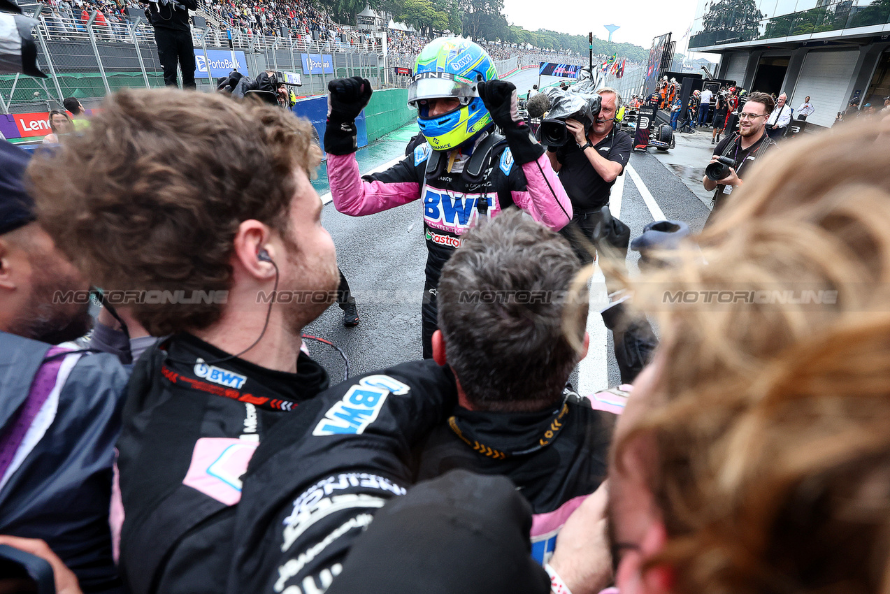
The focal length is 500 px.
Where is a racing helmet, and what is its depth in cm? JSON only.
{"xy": [449, 82], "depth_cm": 134.4}
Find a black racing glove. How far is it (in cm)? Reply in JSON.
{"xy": [510, 119], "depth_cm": 125.7}
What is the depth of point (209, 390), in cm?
73.5
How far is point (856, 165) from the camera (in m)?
0.459
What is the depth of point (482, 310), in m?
0.703
